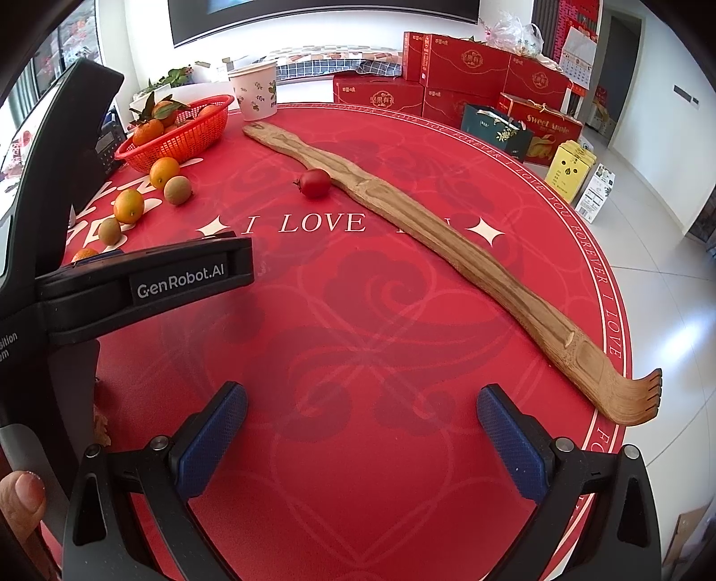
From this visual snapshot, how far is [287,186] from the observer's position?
0.20m

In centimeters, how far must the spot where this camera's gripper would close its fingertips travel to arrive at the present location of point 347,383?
1.6

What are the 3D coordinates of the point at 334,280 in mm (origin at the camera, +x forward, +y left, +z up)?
(145, 14, 13)

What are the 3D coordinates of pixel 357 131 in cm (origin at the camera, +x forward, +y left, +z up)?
(25.8, 0.4, 19.1)

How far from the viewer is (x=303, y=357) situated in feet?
0.40

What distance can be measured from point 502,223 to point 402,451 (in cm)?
16.4

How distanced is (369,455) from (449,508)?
0.136 feet

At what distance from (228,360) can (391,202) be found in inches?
5.28

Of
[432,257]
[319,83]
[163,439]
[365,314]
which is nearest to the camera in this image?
[163,439]

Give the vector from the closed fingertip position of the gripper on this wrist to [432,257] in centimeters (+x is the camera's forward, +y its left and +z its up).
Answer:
(2.5, -4.0, 6.5)

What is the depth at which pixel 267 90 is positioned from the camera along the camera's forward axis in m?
0.27

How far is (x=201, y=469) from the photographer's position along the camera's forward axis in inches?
2.54

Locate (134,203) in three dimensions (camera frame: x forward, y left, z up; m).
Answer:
(0.169, 0.197, 0.090)

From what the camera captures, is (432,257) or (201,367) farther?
(432,257)

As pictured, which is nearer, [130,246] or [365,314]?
[365,314]

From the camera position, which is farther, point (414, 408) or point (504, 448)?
point (414, 408)

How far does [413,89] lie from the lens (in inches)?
37.66

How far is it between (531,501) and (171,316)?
0.681ft

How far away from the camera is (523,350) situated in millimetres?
122

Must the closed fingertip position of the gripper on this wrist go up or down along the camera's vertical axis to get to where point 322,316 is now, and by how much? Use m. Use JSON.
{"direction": "up", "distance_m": 0.031}

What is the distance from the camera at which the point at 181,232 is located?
172 mm

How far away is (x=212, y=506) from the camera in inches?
3.21

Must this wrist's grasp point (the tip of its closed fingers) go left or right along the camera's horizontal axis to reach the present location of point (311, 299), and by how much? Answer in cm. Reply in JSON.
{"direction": "left", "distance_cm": 2.6}

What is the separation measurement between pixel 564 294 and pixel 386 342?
4.78 inches

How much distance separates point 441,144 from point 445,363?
0.24 m

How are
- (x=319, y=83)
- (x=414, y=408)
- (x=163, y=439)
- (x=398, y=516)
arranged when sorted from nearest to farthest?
(x=163, y=439) < (x=398, y=516) < (x=414, y=408) < (x=319, y=83)

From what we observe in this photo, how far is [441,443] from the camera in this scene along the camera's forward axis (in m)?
0.10
